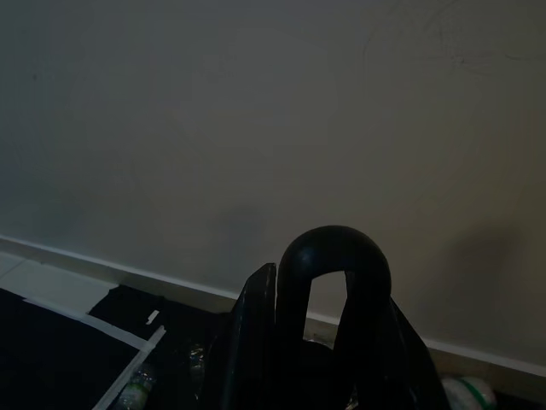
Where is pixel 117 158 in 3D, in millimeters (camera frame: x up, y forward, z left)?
(109, 843, 387)

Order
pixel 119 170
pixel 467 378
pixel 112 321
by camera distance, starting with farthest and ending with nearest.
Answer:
1. pixel 112 321
2. pixel 119 170
3. pixel 467 378

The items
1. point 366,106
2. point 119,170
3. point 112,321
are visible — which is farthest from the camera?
point 112,321

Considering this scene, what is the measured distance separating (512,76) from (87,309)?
1228 mm

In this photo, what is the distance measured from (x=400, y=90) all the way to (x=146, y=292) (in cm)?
98.1

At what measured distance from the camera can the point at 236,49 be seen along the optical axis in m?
0.571

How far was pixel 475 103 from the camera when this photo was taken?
478 millimetres

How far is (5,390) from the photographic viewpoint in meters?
0.893

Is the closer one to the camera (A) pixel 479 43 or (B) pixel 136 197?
(A) pixel 479 43

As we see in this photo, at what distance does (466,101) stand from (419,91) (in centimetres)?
6.4

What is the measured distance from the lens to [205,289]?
0.995 metres

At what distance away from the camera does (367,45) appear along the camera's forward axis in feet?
1.616

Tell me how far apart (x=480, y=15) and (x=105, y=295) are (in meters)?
1.215

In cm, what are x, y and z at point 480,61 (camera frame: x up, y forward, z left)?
(18.5, 45.0, -26.7)

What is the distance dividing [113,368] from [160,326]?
0.155 meters

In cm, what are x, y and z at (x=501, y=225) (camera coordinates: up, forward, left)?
(-3.6, 56.0, -36.6)

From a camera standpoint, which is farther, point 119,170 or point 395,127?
point 119,170

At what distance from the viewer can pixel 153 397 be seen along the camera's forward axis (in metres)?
0.830

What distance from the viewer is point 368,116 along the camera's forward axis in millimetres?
546

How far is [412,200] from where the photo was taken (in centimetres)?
59.6

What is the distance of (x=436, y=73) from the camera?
47.7 centimetres

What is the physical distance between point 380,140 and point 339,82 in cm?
11.2

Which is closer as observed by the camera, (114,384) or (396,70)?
(396,70)
